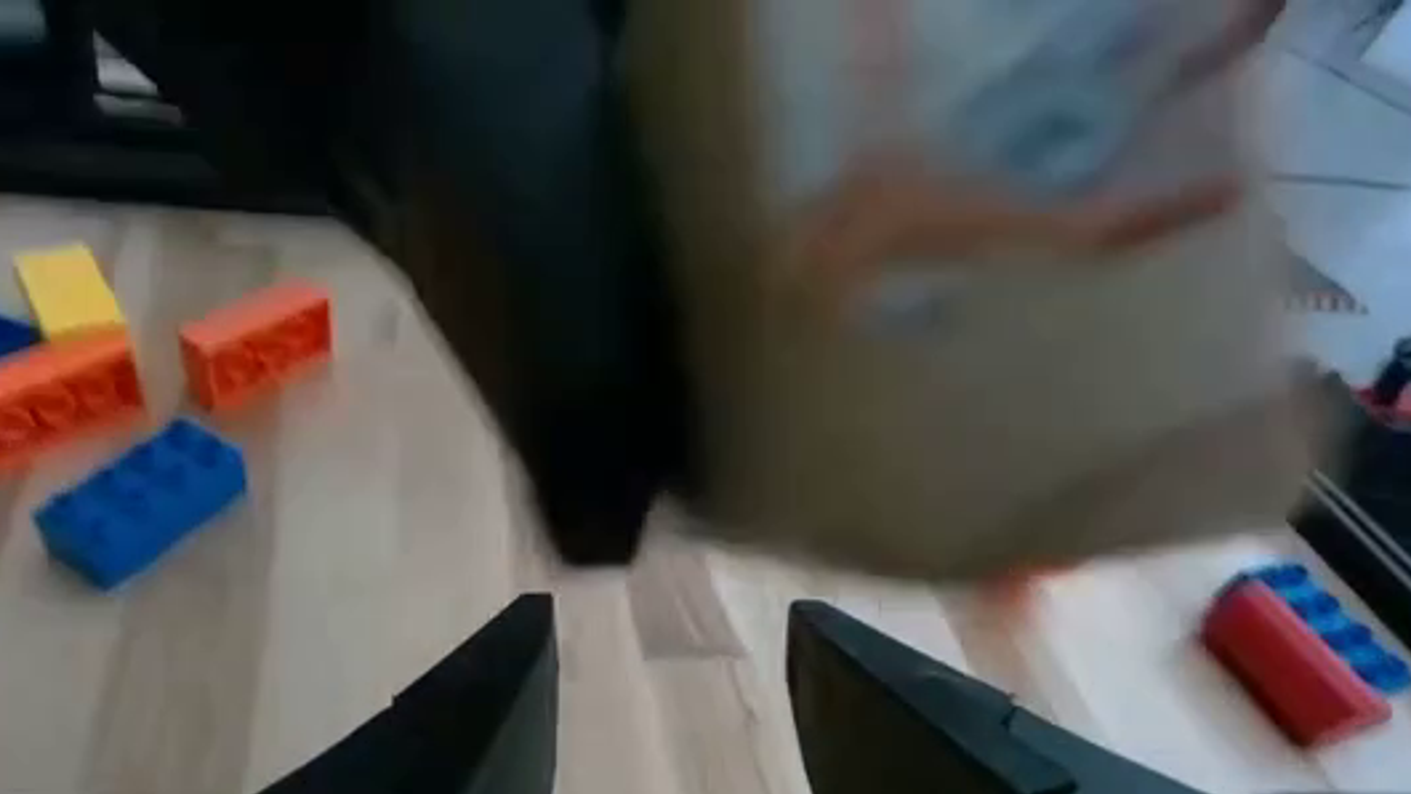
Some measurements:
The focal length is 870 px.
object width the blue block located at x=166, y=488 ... 3.6 cm
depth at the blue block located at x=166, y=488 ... 30.5 cm
